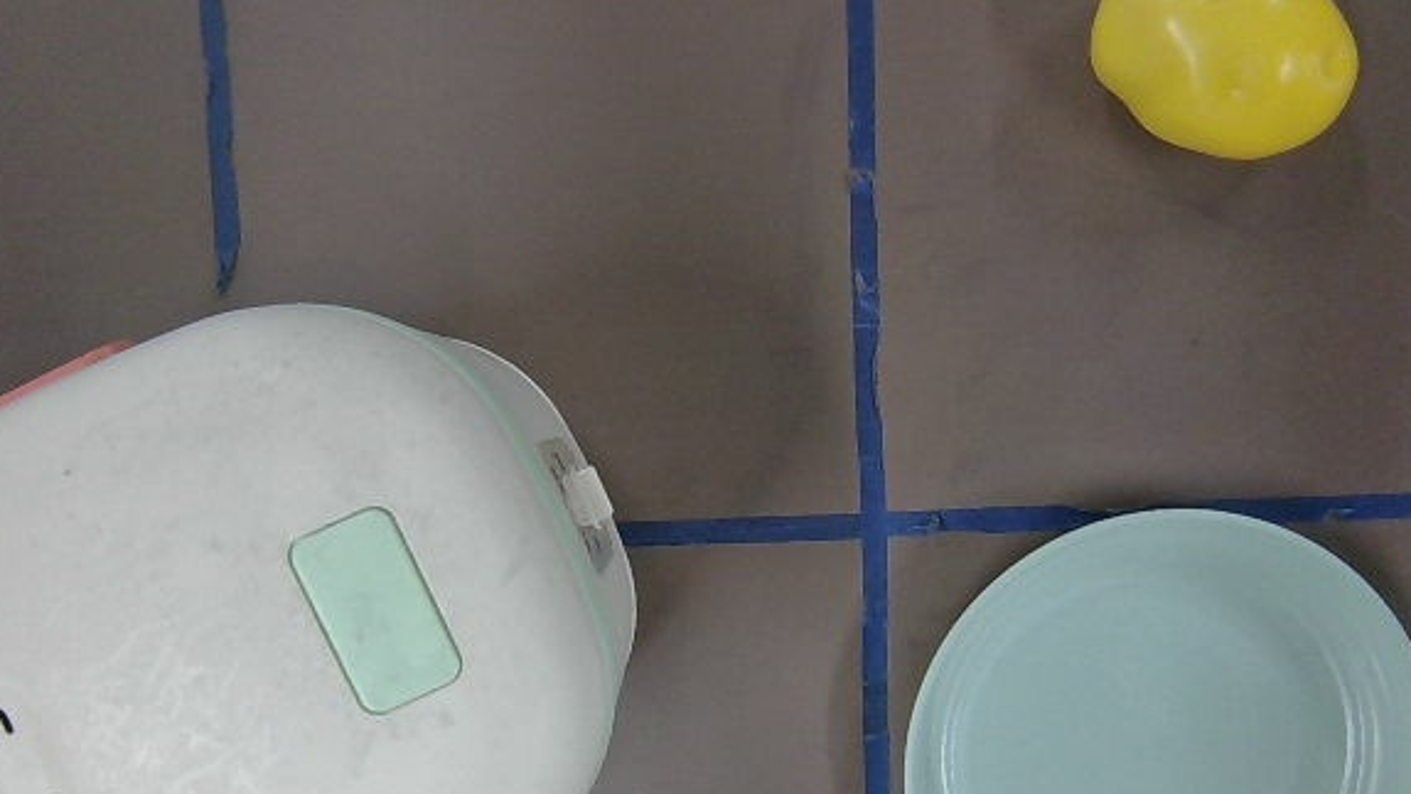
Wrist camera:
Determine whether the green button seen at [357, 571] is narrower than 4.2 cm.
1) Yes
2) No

1

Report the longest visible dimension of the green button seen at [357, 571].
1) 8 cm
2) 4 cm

2

